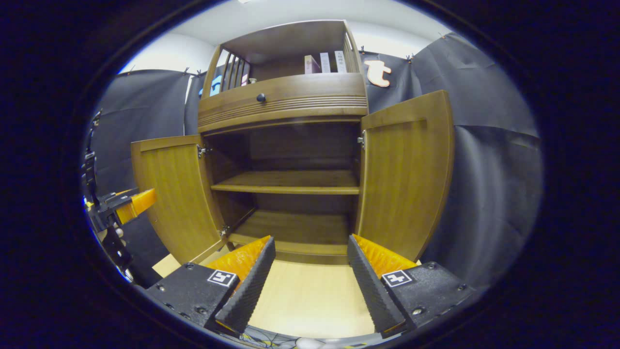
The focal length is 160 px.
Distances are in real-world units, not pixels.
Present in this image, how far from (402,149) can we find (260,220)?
636mm

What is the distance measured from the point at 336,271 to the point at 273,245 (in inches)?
16.07

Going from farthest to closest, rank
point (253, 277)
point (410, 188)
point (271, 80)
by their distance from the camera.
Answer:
point (271, 80), point (410, 188), point (253, 277)

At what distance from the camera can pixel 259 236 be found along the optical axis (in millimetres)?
519

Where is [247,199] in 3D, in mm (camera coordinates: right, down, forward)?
(-296, 113, 664)

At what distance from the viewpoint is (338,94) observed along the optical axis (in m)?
0.28

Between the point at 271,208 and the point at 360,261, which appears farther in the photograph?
the point at 271,208

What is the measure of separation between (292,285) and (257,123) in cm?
52.5

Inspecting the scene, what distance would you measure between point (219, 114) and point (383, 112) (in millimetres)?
394

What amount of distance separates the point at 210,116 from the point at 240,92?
11.7 cm

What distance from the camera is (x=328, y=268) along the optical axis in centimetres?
43.5

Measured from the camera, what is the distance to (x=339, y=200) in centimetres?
66.1

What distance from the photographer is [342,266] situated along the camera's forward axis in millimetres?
436

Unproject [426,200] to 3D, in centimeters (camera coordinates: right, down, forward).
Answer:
(11.0, 2.4, 11.6)

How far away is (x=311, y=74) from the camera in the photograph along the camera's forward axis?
277mm

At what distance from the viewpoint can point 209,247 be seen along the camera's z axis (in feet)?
1.29

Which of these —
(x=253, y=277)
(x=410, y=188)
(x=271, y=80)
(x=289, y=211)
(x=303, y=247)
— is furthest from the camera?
(x=289, y=211)

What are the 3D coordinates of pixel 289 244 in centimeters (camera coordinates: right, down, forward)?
(-7.2, 25.6, 47.8)

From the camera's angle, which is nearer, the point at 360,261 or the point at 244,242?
the point at 360,261

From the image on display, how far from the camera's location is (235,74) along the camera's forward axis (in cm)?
45.3

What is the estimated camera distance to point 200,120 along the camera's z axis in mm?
342

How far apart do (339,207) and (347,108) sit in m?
0.50

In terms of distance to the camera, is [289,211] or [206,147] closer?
[206,147]
